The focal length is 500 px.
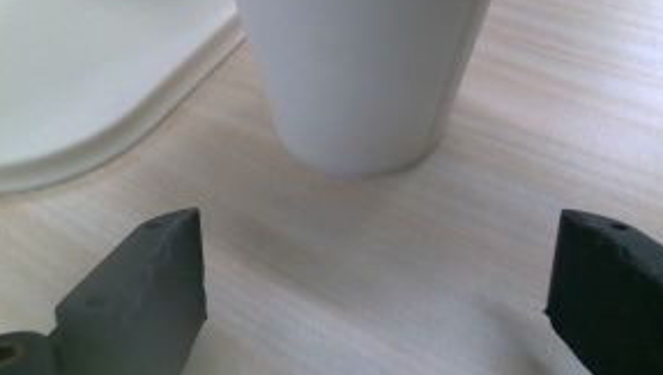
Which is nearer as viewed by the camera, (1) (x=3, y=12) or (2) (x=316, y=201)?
(2) (x=316, y=201)

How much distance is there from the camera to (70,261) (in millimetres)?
132

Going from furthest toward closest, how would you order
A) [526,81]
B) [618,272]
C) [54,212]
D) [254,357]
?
[526,81] → [54,212] → [254,357] → [618,272]

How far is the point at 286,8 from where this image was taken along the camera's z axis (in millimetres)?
105

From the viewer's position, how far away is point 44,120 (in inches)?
5.89

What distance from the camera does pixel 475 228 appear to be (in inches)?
5.32

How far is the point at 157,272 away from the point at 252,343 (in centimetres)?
5.0

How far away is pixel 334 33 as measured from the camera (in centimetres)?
10.6

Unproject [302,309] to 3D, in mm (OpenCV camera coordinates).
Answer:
(-7, 30, 123)

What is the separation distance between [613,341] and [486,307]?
45 mm

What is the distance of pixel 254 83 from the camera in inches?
6.73

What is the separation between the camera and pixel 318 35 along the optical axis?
10.8 centimetres

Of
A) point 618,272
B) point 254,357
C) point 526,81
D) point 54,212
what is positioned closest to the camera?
point 618,272

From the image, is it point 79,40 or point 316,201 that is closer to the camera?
point 316,201

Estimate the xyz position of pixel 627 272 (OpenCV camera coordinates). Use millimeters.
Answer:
(44, 13, 74)

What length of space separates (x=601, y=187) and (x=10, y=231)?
0.167 m

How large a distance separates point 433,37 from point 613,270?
61 mm

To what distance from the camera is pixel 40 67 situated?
0.165 m

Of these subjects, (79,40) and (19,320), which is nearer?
(19,320)

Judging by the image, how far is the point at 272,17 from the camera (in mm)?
109

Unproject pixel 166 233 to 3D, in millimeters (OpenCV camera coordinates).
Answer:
(-27, 8, 81)

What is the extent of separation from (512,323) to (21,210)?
13.7 centimetres

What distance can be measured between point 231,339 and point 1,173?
0.277 feet
